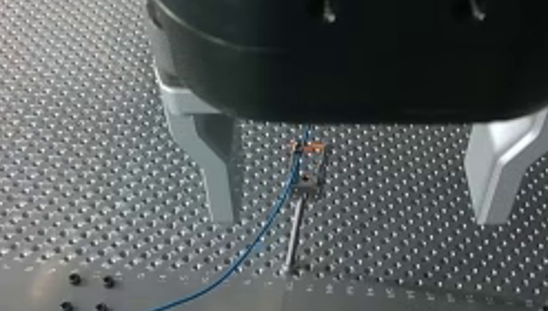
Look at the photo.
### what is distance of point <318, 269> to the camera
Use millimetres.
661 mm

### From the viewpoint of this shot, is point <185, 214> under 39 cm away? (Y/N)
N

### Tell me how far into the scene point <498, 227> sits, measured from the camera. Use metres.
0.723 m

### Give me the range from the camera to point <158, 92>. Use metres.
0.836 m

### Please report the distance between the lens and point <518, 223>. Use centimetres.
73.1 cm

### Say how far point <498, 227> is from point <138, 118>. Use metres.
0.426 m

